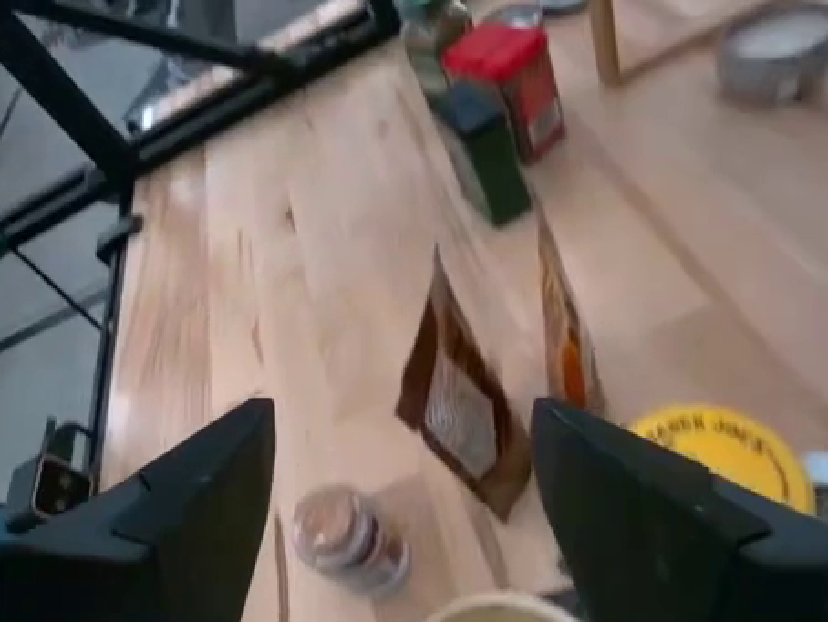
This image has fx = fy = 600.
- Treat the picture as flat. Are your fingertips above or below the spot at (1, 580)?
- Above.
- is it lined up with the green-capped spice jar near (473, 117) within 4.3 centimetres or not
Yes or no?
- No.
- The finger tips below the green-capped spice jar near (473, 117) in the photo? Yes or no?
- Yes.
